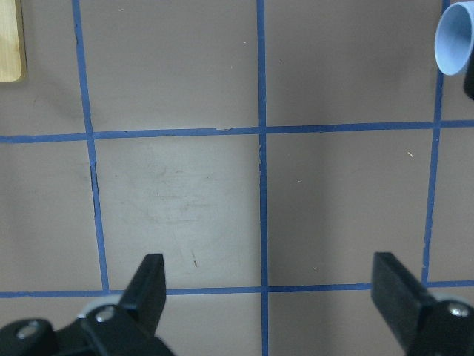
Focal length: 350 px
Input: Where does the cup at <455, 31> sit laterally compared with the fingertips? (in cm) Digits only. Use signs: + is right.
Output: 21.4
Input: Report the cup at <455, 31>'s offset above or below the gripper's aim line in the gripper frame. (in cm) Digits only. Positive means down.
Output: -14.8
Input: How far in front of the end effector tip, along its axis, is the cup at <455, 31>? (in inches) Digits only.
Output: 10.1
